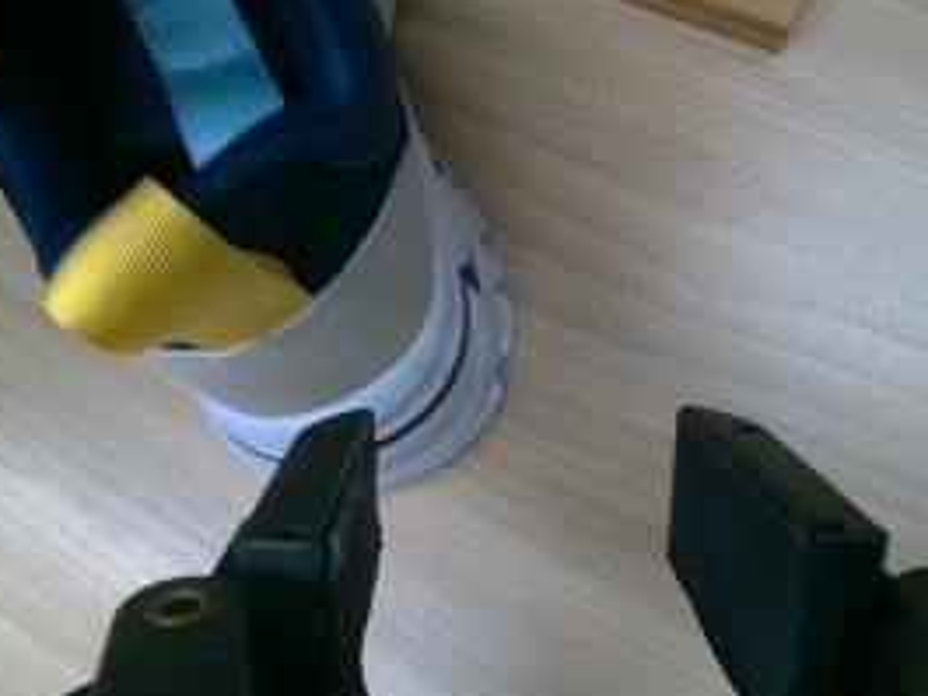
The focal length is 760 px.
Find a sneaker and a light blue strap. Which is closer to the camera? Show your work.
Sneaker: at (250, 218), depth ≈ 10.2 cm
Light blue strap: at (173, 36), depth ≈ 15.1 cm
Compare the depths: 10.2 < 15.1
Answer: sneaker
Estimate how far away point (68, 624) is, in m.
0.20
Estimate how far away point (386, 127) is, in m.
0.13
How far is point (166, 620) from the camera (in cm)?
6.7
